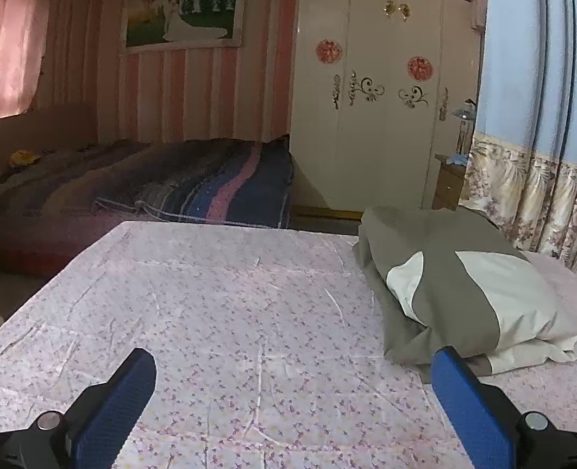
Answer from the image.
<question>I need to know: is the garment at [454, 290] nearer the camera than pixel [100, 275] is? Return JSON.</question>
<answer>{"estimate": true}</answer>
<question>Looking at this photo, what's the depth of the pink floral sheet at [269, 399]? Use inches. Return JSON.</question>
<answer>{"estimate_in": 11.1}</answer>
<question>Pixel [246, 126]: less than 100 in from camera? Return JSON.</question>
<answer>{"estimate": false}</answer>
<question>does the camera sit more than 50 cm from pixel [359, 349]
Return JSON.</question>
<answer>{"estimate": false}</answer>
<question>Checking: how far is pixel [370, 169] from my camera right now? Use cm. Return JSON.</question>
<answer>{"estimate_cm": 271.4}</answer>
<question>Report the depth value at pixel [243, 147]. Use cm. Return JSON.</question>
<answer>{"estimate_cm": 282.5}</answer>
